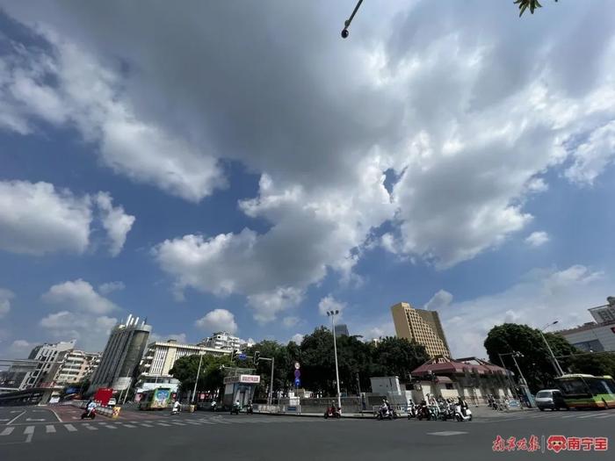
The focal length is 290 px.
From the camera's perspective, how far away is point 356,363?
172ft

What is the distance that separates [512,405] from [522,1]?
40259mm

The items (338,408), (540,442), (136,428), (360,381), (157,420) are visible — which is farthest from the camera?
(360,381)

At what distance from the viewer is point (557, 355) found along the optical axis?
49500mm

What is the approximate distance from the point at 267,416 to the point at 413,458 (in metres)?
26.8

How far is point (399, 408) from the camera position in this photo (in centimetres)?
2747

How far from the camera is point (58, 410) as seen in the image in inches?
1722

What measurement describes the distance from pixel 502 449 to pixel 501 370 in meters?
48.1

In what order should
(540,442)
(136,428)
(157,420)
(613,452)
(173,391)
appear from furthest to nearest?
1. (173,391)
2. (157,420)
3. (136,428)
4. (540,442)
5. (613,452)

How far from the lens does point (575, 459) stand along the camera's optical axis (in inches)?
272

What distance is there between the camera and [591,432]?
1110cm

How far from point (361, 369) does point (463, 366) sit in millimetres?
19373

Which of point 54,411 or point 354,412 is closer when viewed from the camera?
point 354,412

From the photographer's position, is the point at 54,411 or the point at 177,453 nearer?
the point at 177,453

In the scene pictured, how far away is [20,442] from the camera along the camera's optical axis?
1131 centimetres

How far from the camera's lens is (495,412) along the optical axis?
28.9 m

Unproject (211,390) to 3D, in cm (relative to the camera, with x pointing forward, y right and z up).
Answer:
(6806, -2240, -3723)

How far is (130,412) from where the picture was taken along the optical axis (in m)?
39.0

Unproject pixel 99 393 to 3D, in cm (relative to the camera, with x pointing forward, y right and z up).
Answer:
(4428, -3148, -2476)

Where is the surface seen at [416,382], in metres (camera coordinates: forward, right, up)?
(34.00, 12.62, -17.68)

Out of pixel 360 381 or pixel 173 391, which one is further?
pixel 360 381

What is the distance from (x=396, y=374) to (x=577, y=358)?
31504mm

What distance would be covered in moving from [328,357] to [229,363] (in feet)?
83.9
